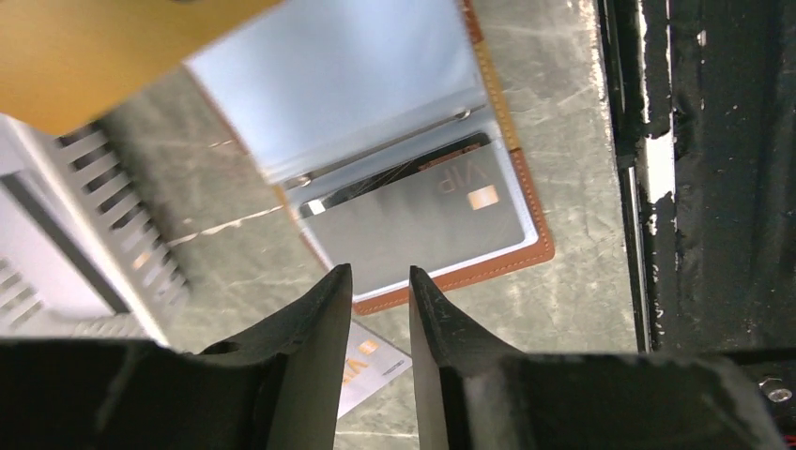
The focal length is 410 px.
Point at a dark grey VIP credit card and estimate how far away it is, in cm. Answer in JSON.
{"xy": [435, 219], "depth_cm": 18.5}
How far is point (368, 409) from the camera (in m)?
0.26
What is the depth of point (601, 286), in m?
0.20
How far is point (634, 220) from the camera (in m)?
0.18
